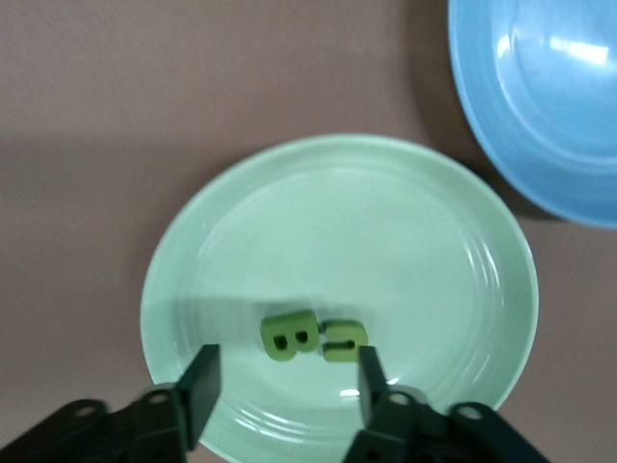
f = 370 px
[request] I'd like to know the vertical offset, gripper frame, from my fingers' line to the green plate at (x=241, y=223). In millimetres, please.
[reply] up by 66
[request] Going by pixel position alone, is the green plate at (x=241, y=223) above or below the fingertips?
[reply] above
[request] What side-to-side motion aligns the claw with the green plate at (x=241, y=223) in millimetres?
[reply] left by 24
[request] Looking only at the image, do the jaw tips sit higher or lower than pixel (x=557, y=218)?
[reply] lower
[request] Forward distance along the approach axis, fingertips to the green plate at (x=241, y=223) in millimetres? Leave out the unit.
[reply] 27
